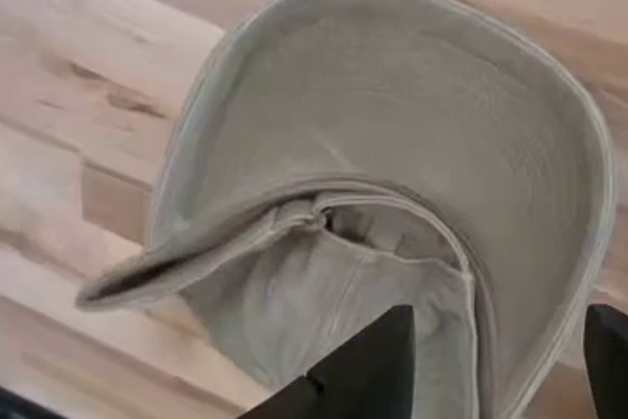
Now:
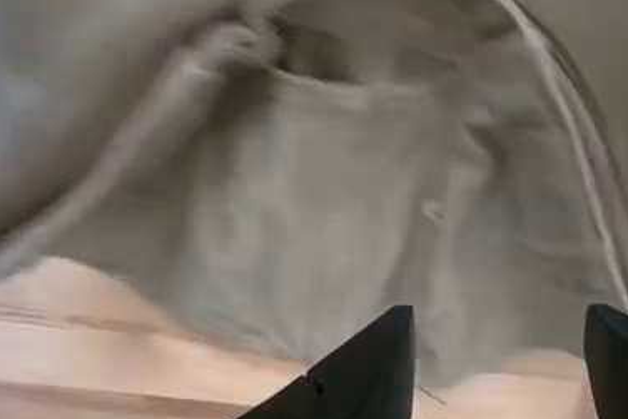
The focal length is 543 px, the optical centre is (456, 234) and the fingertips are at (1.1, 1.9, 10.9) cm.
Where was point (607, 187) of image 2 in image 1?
[484, 371]
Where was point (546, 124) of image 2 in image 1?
[463, 324]
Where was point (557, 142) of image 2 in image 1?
[466, 336]
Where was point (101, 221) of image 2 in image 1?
[194, 287]
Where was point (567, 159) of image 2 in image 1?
[467, 347]
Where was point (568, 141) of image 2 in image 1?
[471, 338]
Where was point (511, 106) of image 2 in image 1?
[450, 305]
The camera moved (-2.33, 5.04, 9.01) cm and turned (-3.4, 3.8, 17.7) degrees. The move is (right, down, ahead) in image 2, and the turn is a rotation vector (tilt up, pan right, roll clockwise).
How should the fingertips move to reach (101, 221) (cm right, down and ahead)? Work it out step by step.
In image 1: (194, 287)
Lens distortion: small
Without the rotation = (194, 287) rotated by (3.4, -3.8, -17.7) degrees = (176, 341)
Parallax in y = 341 - 221 = 120 px
Pixels from centre = 341 - 234 = 107 px
Depth = (focal length · move down - pixels from centre · move ahead) / parallax = (543 · 5.04 - 107 · 9.01) / 120 = (2736.72 - 964.07) / 120 = 1772.65 / 120 = 14.8 cm
Right of the camera = (x - centre x) · depth / focal length = (101 - 456) · 14.8 / 543 = -9.7 cm
Down from the camera = (y - centre y) · depth / focal length = (221 - 234) · 14.8 / 543 = -0.4 cm
Offset = (right, down, depth) - fingertips = (-9.7, -0.4, 14.8) - (1.1, 1.9, 10.9) = (-10.8, -2.3, 3.9) cm
Between the fingers? no
